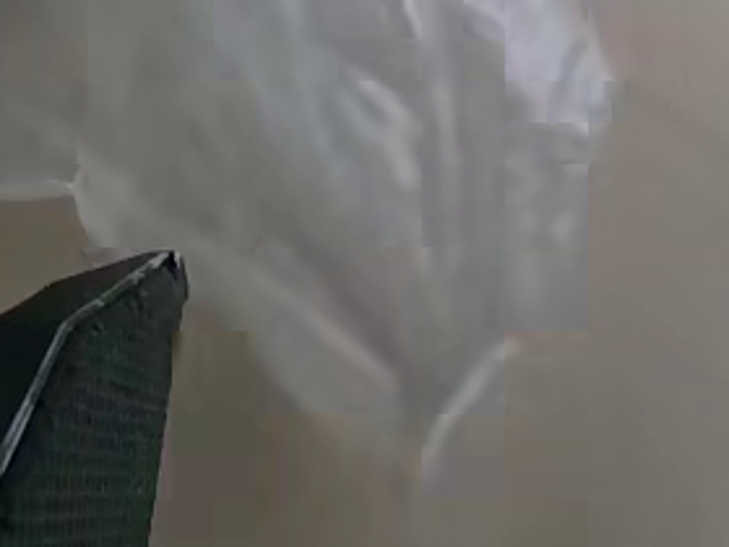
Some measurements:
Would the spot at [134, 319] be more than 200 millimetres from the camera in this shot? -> No.
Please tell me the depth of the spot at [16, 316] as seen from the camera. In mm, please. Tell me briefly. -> Relative to the camera, the spot at [16, 316] sits at a depth of 79 millimetres.
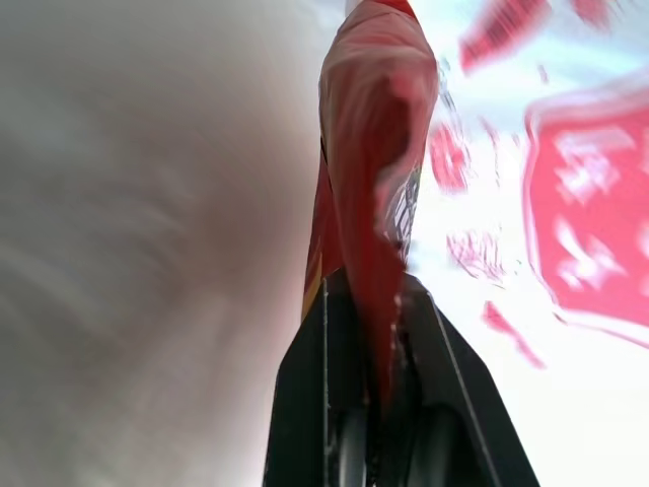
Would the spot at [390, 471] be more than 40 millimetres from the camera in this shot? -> Yes.
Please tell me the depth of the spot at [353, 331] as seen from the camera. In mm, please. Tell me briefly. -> Relative to the camera, the spot at [353, 331] sits at a depth of 68 millimetres.
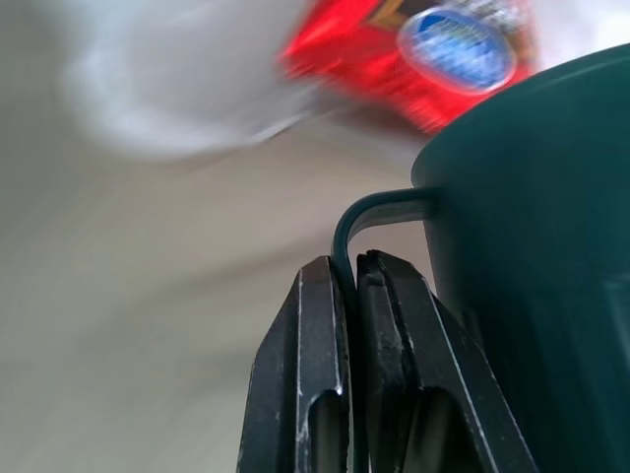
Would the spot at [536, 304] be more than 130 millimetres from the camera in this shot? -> No.
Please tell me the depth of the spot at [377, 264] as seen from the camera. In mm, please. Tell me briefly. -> Relative to the camera, the spot at [377, 264] sits at a depth of 83 millimetres.
